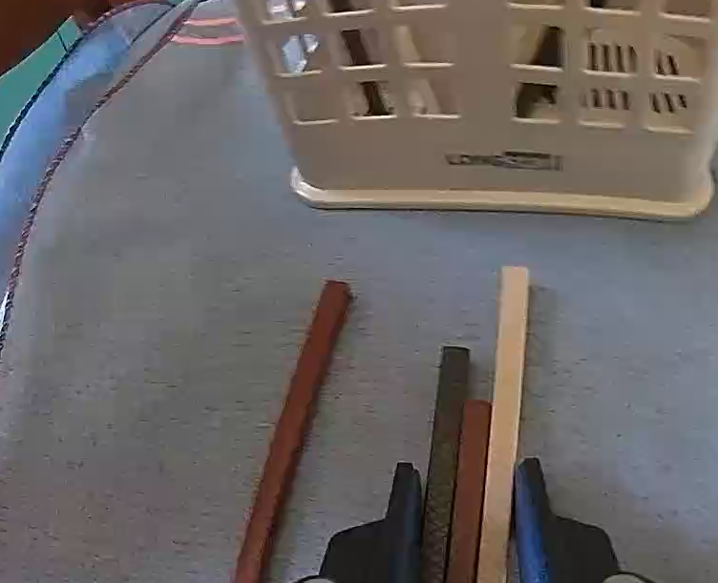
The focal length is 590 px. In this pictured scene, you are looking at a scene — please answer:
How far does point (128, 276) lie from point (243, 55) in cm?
12.4

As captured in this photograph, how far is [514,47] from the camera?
0.442 ft

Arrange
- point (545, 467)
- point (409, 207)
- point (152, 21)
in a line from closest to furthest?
1. point (545, 467)
2. point (409, 207)
3. point (152, 21)

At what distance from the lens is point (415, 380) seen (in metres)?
0.147

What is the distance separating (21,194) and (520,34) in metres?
0.202

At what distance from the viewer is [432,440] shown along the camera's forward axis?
13.5 cm

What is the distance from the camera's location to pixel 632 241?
158 mm

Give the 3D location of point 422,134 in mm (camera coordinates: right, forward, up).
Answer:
(17, 164, 45)

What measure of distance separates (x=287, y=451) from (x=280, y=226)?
3.07 inches

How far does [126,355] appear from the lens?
171 mm

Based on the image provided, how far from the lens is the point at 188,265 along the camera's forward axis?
187 millimetres

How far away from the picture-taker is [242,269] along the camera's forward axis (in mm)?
182

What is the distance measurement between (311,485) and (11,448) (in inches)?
4.07

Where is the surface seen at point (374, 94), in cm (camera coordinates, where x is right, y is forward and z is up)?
(0.3, 16.1, 5.6)

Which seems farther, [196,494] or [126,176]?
[126,176]

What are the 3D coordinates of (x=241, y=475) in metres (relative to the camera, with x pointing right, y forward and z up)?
(-0.031, 0.142, -0.045)

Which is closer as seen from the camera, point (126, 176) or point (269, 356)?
point (269, 356)

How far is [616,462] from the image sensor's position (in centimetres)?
12.2

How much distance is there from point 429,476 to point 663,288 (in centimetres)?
8.2

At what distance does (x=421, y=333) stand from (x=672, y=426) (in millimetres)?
69

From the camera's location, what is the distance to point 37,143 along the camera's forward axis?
0.230 metres

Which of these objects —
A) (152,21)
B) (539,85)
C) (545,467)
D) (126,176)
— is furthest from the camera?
(152,21)

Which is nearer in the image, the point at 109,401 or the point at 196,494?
the point at 196,494
